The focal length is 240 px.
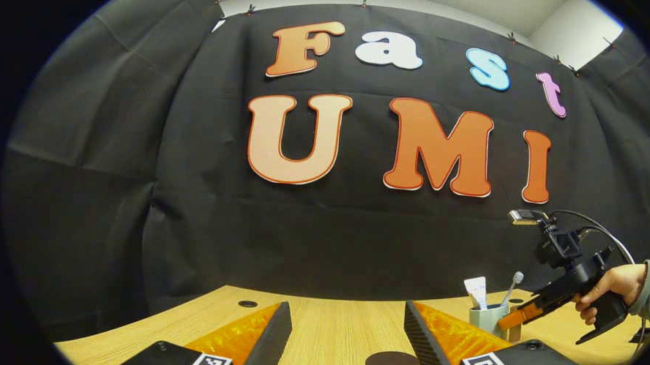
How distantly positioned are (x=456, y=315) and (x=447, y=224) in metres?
0.317

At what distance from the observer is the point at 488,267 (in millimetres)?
609

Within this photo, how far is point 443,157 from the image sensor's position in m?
0.634

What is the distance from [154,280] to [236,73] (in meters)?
0.826

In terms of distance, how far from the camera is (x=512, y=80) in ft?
2.104

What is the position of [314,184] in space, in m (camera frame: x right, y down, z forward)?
(-0.030, 0.007, 0.656)

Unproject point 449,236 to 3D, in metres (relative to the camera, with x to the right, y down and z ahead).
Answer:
(0.382, 0.182, 0.627)

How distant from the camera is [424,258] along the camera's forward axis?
0.627 metres

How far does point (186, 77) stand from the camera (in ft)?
2.011

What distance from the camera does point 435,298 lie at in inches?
24.37

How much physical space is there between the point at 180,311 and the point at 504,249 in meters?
1.020

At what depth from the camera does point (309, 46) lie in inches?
28.74

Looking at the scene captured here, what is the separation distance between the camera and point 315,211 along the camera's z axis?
653mm

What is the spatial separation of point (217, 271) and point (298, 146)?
0.507m

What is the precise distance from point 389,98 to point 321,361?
78.5 cm

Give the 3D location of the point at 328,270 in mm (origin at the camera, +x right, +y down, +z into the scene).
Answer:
(7, 290, 639)

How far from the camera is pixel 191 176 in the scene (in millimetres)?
626

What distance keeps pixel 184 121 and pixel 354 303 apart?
833 millimetres
